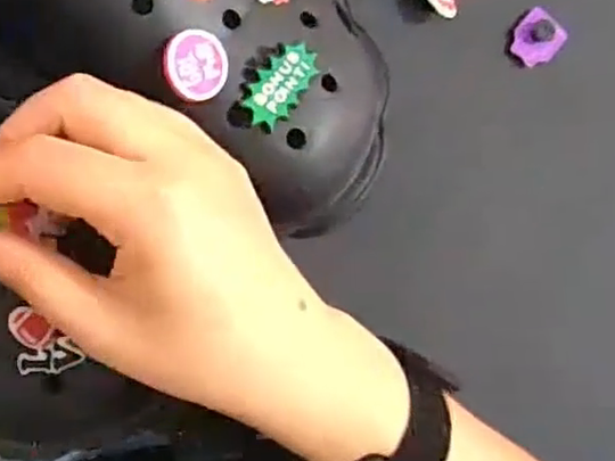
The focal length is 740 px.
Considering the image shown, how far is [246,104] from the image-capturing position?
271 millimetres

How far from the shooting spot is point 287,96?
277mm

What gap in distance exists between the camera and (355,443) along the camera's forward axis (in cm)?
24.6

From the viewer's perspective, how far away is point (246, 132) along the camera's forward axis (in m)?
0.272

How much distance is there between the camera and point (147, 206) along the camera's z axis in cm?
19.9

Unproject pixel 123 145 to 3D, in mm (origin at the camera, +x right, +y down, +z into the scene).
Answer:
(-56, -26, 213)

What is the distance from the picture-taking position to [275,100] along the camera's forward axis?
0.900ft

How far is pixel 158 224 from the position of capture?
0.201 m

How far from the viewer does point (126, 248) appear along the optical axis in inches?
8.02

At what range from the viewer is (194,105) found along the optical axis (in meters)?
0.261
